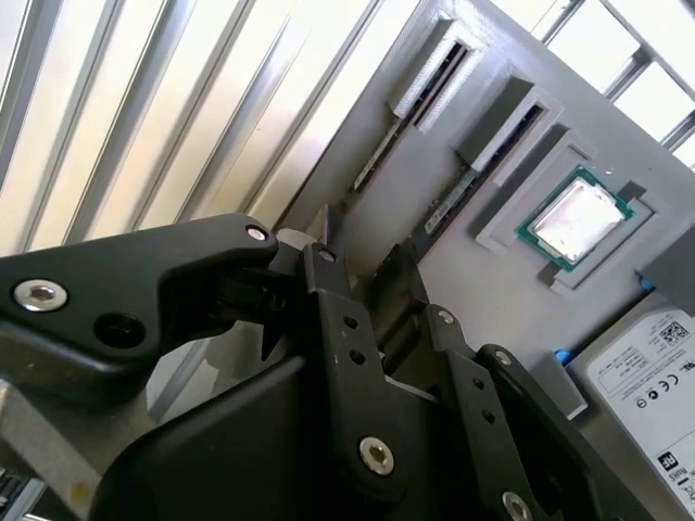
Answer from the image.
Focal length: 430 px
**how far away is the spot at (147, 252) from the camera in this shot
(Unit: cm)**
The depth is 8.2 cm.

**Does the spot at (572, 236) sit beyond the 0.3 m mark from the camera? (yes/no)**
no

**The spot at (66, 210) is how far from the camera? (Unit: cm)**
Roughly 19.7 cm.

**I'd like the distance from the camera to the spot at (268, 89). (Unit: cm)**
Somewhere near 17.4 cm.

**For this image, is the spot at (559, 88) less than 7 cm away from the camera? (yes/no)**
no

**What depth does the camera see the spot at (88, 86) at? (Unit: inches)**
Depth: 6.8 in.

